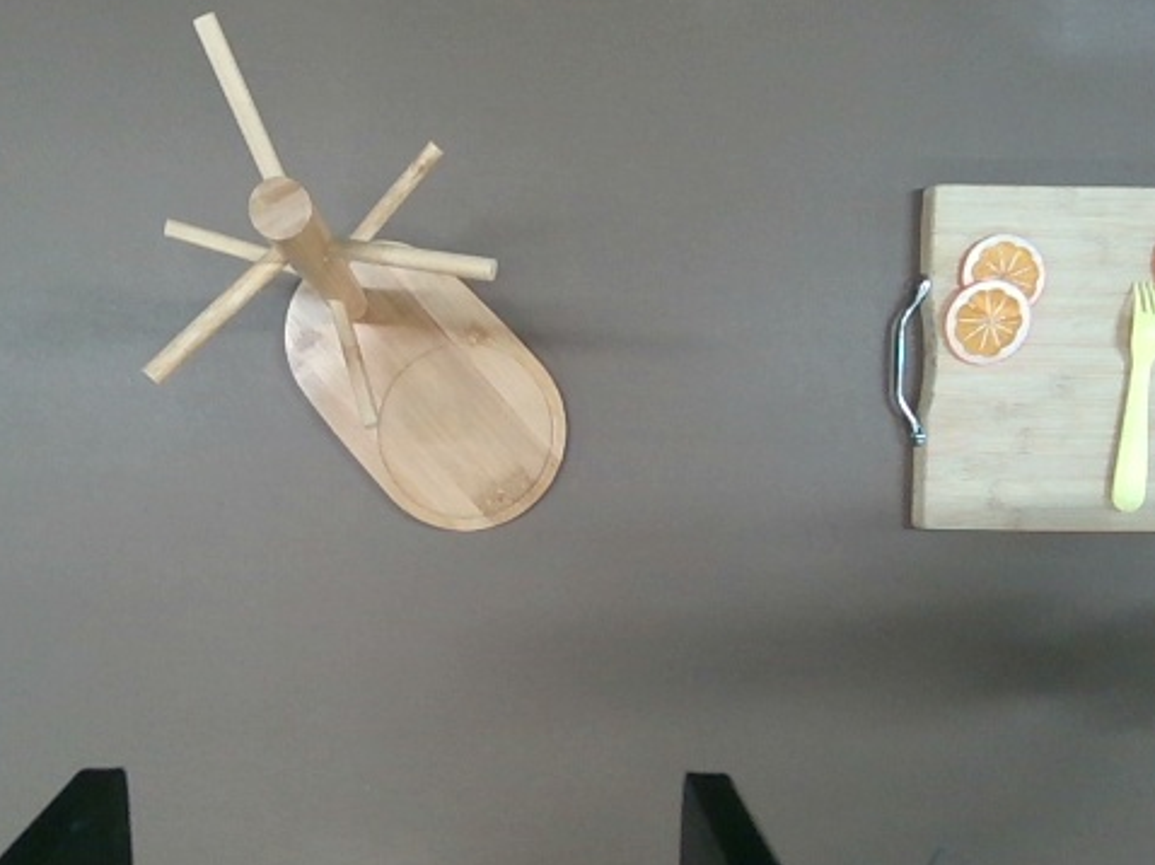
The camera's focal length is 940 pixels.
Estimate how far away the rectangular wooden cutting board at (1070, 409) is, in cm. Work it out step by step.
Actual size ≈ 23.8 cm
Opposite edges: (1070, 187), (1070, 530)
Size in the image = 530 - 187 = 343 px
Distance = focal length * actual size / size in the image = 940 * 23.8 / 343 = 65.2 cm
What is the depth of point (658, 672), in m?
0.666
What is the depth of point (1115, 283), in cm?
64.4
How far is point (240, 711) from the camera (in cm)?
65.9
